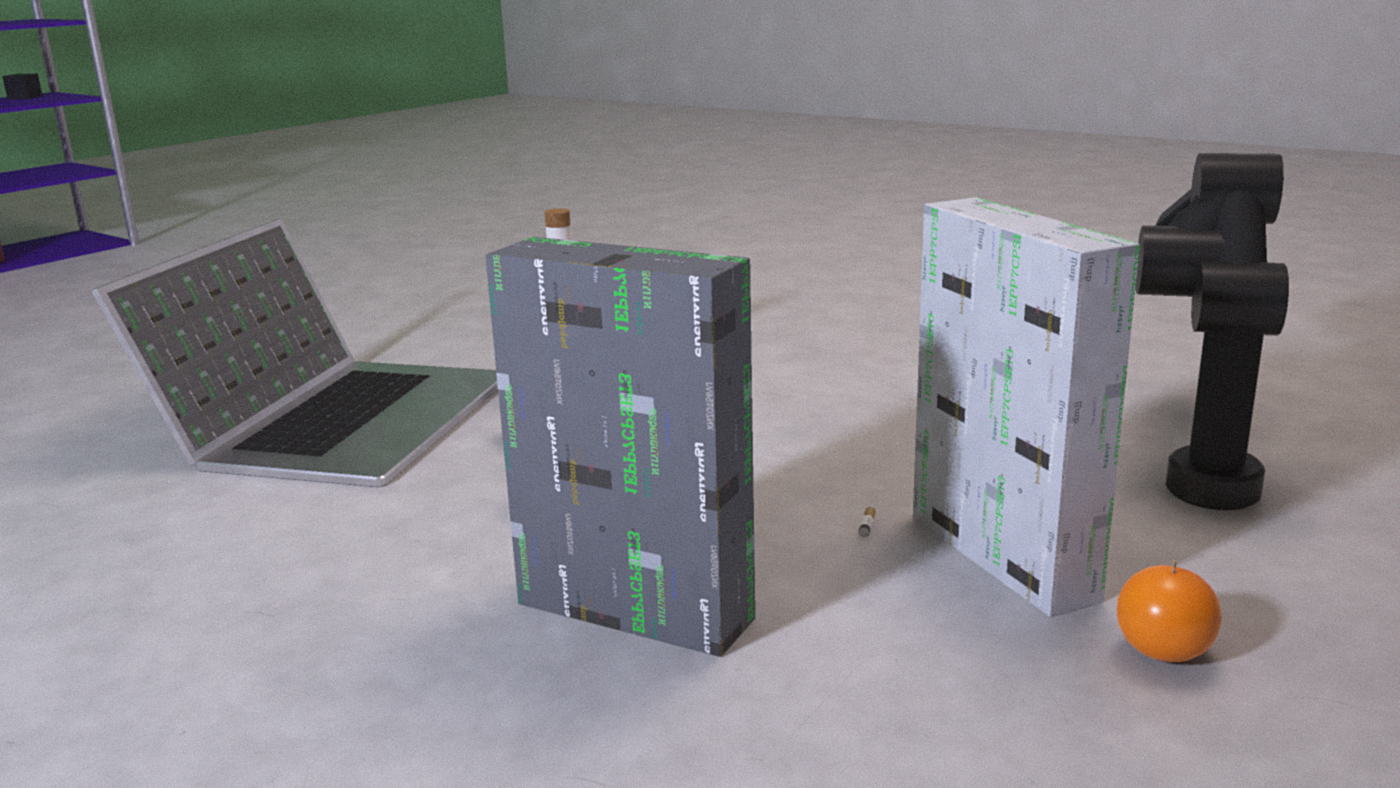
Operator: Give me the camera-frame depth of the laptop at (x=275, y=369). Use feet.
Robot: 4.8 ft
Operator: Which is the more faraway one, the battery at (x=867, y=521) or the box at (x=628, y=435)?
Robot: the battery
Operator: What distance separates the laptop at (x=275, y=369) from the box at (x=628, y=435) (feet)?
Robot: 2.4 ft
